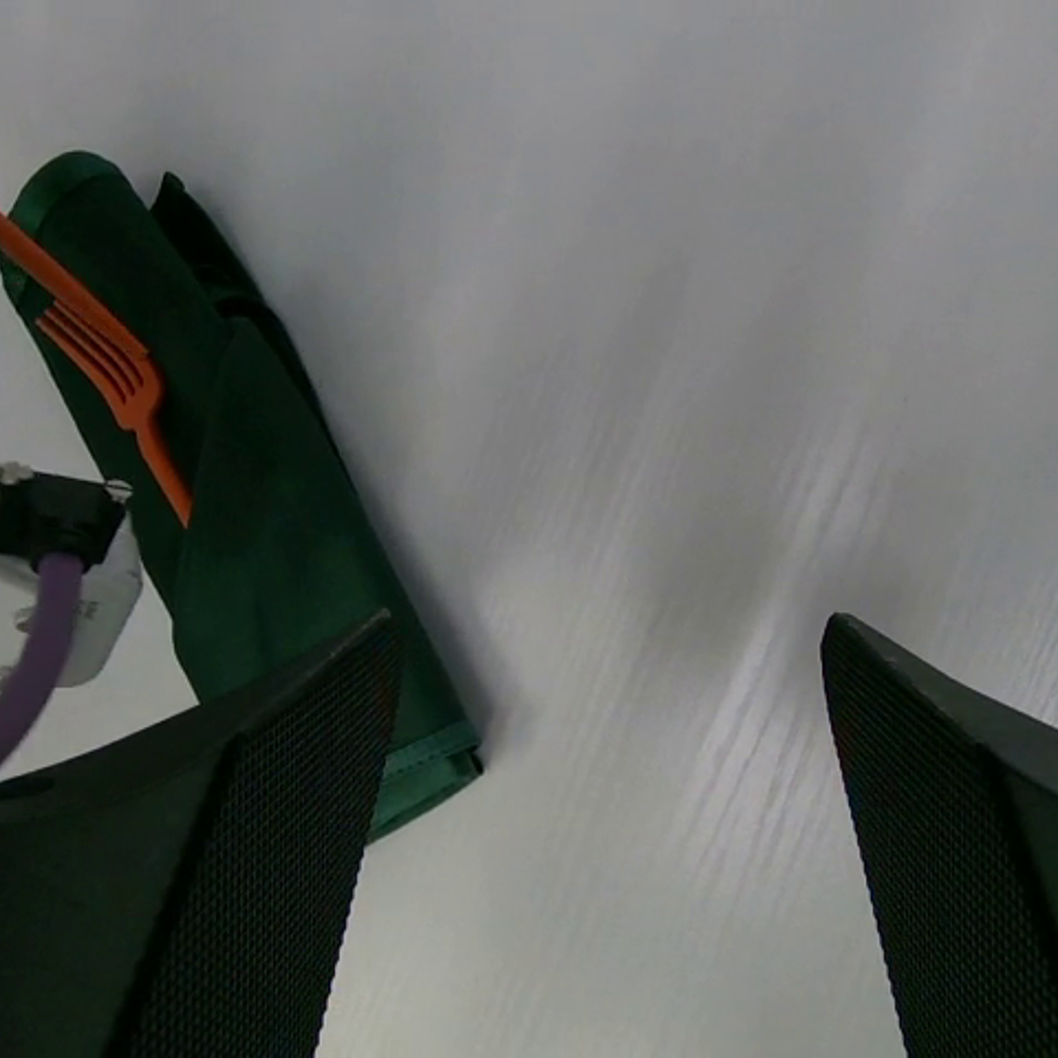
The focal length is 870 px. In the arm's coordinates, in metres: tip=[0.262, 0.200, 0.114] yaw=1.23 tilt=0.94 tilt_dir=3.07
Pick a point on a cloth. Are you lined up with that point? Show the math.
Cloth: at (278, 567)
Where the gripper would land if lowered straight down: (731, 601)
Error right in the image ≈ -0.131 m
Error up in the image ≈ 0.009 m
Image right, in the arm's axes = (cos(yaw), sin(yaw)) = (cos(1.23), sin(1.23)) = (0.334, 0.942)
Image up, in the arm's axes = (-sin(yaw), cos(yaw)) = (-0.942, 0.334)
Move = error right × image right + error up × image up = -0.131 × (0.334, 0.942) + 0.009 × (-0.942, 0.334) = (-0.052, -0.120) m
Goal = tip + move = (0.262, 0.200) + (-0.052, -0.120) = (0.210, 0.080) m
Length of the move = √((-0.052)² + (-0.120)²) = 0.131 m
Lined up (within 0.02 m)? 0.131 ≥ 0.02, so no
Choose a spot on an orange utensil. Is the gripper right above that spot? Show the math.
Orange utensil: at (113, 358)
Where the gripper would land if lowered straight down: (731, 601)
Error right in the image ≈ -0.204 m
Error up in the image ≈ 0.077 m
Image right, in the arm's axes = (cos(yaw), sin(yaw)) = (cos(1.23), sin(1.23)) = (0.334, 0.942)
Image up, in the arm's axes = (-sin(yaw), cos(yaw)) = (-0.942, 0.334)
Move = error right × image right + error up × image up = -0.204 × (0.334, 0.942) + 0.077 × (-0.942, 0.334) = (-0.141, -0.166) m
Goal = tip + move = (0.262, 0.200) + (-0.141, -0.166) = (0.121, 0.034) m
Length of the move = √((-0.141)² + (-0.166)²) = 0.218 m
Lined up (within 0.02 m)? 0.218 ≥ 0.02, so no
